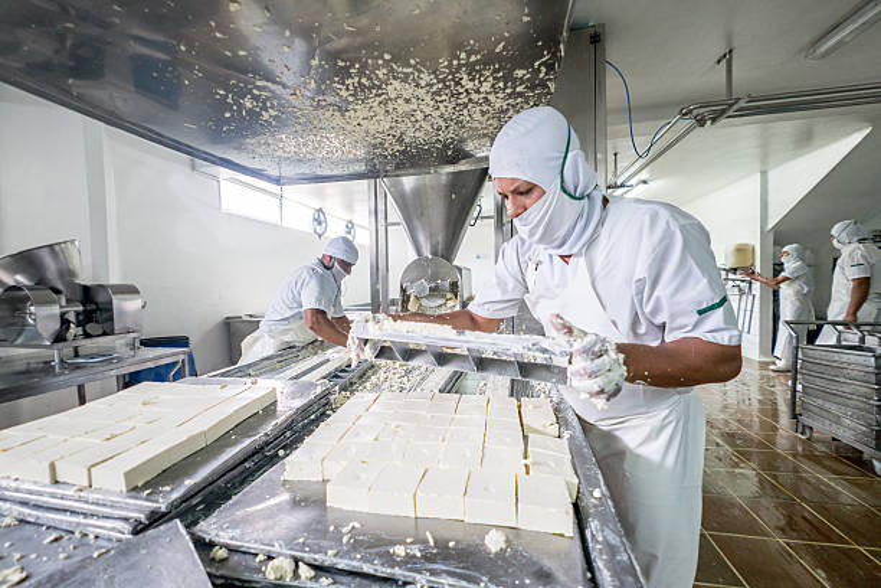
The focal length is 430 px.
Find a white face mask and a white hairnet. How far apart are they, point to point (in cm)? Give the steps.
White face mask: pixel (550, 219), depth ≈ 92.1 cm
White hairnet: pixel (553, 175), depth ≈ 89.6 cm
Gap across the image ≈ 8.8 cm
Depth gap = 92.1 − 89.6 = 2.5 cm
Distance = √(gap across the image² + depth gap²) = √(8.8² + 2.5²) = 9.1 cm
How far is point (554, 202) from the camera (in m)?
0.90
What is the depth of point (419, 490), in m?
0.67
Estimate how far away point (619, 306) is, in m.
0.93
